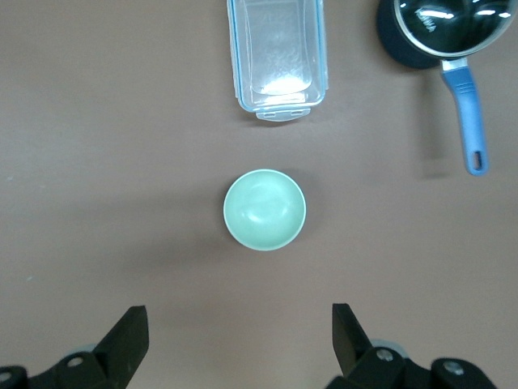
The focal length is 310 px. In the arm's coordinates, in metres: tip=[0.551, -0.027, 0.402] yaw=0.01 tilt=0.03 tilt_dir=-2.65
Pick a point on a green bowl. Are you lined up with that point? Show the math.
Green bowl: pixel (265, 203)
Spot straight below the gripper: (257, 201)
Error right in the image: about 0.012 m
Error up in the image: about -0.004 m
Image right, in the arm's axes = (cos(yaw), sin(yaw)) = (cos(0.01), sin(0.01)) = (1.000, 0.010)
Image up, in the arm's axes = (-sin(yaw), cos(yaw)) = (-0.010, 1.000)
Move = error right * image right + error up * image up = 0.012 * (1.000, 0.010) + (-0.004) * (-0.010, 1.000) = (0.012, -0.004) m
New position = tip + move = (0.551, -0.027) + (0.012, -0.004) = (0.563, -0.031) m
Distance to move = sqrt(0.012^2 + (-0.004)^2) = 0.013 m
Lined up (within 0.02 m)? 0.013 < 0.02, so yes
